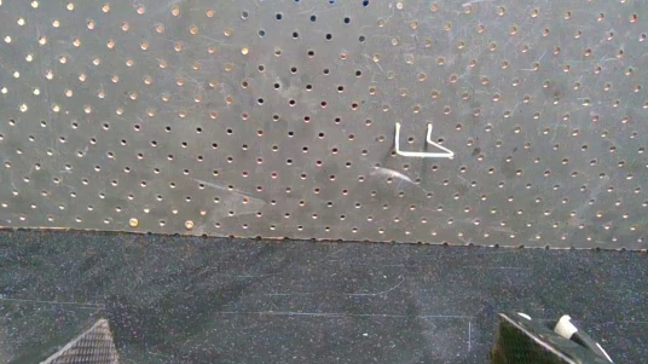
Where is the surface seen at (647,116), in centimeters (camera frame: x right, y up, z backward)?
(27.2, 5.5, -35.4)

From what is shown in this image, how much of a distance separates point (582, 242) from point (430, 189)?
0.559 feet

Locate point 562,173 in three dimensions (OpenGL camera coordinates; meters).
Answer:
(0.215, 0.007, -0.371)

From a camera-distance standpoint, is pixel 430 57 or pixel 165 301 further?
pixel 430 57

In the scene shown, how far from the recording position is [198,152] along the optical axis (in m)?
0.33

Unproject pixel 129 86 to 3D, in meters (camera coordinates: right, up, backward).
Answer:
(-0.156, 0.077, -0.306)

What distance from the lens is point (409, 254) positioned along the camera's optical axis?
372mm

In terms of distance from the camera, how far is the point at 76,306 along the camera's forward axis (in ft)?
0.91

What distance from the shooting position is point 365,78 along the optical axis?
12.60 inches

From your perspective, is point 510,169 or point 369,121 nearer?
point 369,121

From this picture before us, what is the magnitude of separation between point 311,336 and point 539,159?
9.99 inches

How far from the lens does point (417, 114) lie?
33.7 centimetres

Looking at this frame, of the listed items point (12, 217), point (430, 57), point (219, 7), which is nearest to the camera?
point (219, 7)

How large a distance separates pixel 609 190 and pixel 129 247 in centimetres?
44.5

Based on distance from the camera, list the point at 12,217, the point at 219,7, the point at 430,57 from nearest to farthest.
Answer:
the point at 219,7
the point at 430,57
the point at 12,217

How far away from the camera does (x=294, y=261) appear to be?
346mm

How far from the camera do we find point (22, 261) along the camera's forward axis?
0.31 metres

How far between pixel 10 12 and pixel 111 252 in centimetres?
20.3

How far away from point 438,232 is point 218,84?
0.24m

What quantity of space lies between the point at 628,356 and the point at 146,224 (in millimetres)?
400

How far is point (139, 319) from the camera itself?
0.894ft

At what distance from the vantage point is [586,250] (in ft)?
1.33

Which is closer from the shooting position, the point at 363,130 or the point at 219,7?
the point at 219,7
